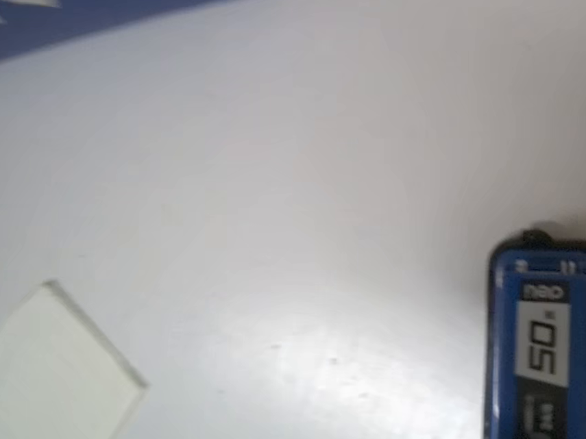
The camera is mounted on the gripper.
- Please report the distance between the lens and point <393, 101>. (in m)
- 0.161m.
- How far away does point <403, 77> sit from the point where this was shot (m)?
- 0.159m.
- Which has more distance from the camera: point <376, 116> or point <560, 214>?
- Point <376, 116>.
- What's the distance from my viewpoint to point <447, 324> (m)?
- 0.153m.
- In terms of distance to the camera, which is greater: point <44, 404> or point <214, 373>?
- Point <44, 404>.
